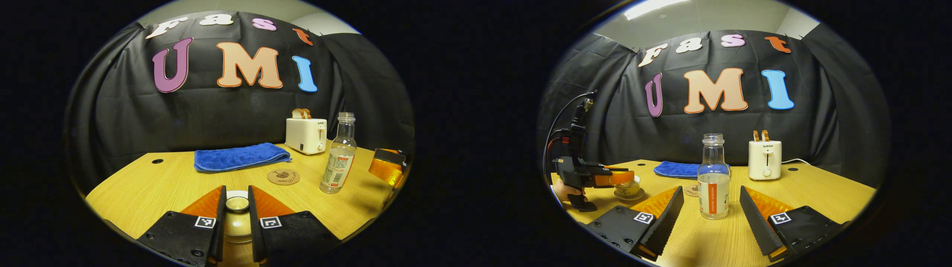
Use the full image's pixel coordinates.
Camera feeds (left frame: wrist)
Question: Say which is more distant from the camera: the spot at <233, 179> or the spot at <273, 56>.
Answer: Farther: the spot at <273, 56>

Question: So how far away from us is the table at <149, 185> in this picture? I need it in cm.
Answer: Maybe 22.2 cm.

Question: Which is closer to the camera if you compare the spot at <327, 101> and the spot at <147, 191>?
Answer: The spot at <147, 191> is the nearer one.

Question: Can you tell me whether the spot at <160, 179> or the spot at <157, 71> is closer to the camera?
Answer: The spot at <160, 179>, by the look of it.

